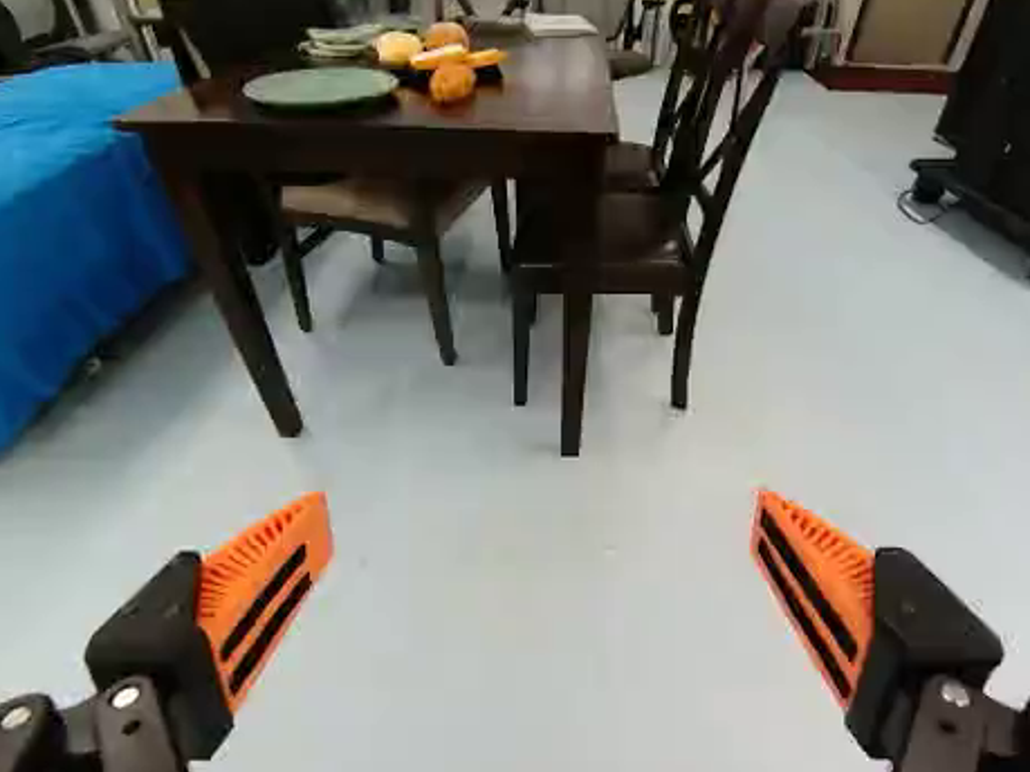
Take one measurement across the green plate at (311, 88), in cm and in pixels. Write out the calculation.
Real span ~ 24.8 cm
Edges: (245, 88), (393, 88)
Apparent span = 393 - 245 = 148 px
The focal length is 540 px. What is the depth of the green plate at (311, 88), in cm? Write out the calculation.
Depth = focal length * real span / apparent span = 540 * 24.8 / 148 = 90.5 cm
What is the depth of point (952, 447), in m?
1.285
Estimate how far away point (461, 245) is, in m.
2.076
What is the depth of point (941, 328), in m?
1.671
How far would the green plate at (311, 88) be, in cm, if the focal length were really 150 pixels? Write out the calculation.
Depth = focal length * real span / apparent span = 150 * 24.8 / 148 = 25.1 cm
